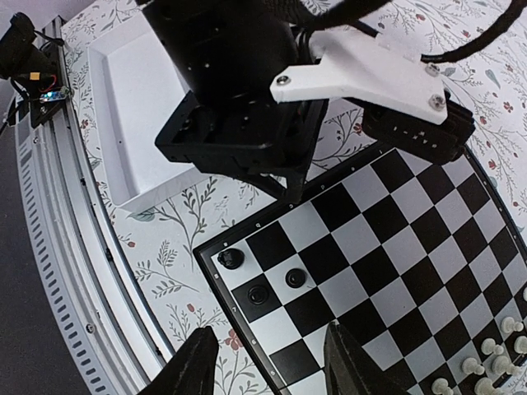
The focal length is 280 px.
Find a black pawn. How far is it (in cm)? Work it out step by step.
Pixel: (231, 258)
Edge pixels: (217, 259), (244, 259)
Span in the image = 244 - 217 = 27 px
Physical span: about 2.1 cm
Distance = focal length * physical span / span in the image = 280 * 2.1 / 27 = 21.8 cm
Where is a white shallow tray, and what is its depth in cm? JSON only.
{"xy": [137, 84], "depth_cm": 30.8}
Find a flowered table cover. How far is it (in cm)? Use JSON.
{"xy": [160, 236], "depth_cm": 25.6}
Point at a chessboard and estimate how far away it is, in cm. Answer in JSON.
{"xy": [399, 247], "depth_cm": 21.4}
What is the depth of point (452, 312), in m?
0.192
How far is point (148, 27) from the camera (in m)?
0.328
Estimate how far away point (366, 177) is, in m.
0.232
